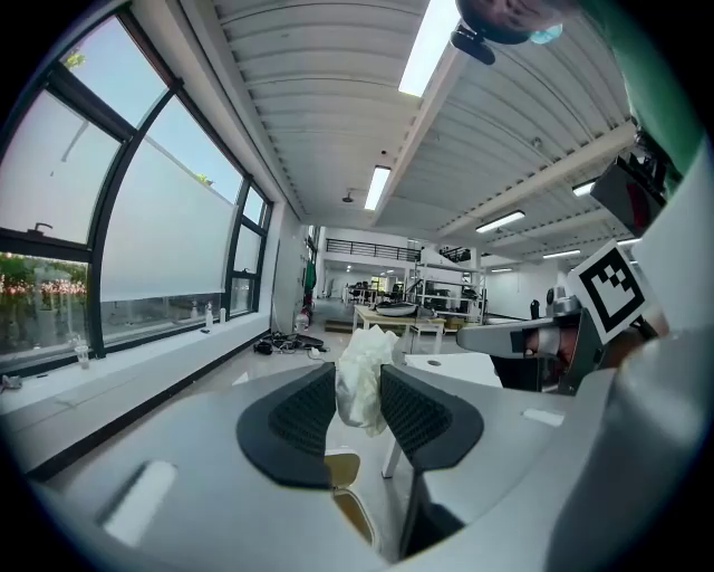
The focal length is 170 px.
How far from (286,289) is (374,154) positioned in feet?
8.481

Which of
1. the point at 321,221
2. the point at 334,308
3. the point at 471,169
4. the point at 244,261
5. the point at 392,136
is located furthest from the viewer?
the point at 334,308

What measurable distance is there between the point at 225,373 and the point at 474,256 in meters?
5.912

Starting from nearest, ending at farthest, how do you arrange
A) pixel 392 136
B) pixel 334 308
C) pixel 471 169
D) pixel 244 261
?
pixel 392 136 → pixel 471 169 → pixel 244 261 → pixel 334 308

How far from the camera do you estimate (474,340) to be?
13.6 centimetres

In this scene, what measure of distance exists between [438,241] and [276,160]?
164.41 inches

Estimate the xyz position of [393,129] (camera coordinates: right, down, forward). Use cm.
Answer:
(44.0, -173.7, 147.7)

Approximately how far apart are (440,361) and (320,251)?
15.673 feet

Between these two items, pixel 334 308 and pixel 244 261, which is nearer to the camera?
pixel 244 261

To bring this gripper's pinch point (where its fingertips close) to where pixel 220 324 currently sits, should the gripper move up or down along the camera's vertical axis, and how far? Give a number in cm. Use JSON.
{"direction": "down", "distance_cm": 47.5}

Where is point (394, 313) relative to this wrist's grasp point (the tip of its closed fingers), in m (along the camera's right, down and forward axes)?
(0.423, 0.273, 1.654)

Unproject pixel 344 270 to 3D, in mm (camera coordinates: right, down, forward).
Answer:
(-308, -371, 5101)

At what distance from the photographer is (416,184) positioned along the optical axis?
250.6cm

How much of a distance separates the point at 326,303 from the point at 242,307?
270.7 centimetres

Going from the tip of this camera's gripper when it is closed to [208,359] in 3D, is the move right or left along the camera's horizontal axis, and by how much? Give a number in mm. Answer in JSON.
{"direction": "left", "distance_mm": 1511}

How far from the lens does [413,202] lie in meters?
3.114

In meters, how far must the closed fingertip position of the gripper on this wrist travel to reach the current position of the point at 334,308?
4.907

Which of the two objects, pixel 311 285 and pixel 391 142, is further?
pixel 311 285

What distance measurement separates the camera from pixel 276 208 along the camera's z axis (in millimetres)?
2975

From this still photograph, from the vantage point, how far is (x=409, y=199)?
118.07 inches

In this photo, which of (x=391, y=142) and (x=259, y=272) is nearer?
(x=391, y=142)

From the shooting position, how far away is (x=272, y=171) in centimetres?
213.3

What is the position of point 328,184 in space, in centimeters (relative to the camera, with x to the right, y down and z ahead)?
(-47.2, -180.7, 282.1)

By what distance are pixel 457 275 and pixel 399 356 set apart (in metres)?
3.380

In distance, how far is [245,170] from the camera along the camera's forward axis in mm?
1909

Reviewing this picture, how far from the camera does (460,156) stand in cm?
166.9

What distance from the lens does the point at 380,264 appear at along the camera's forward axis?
4.765m
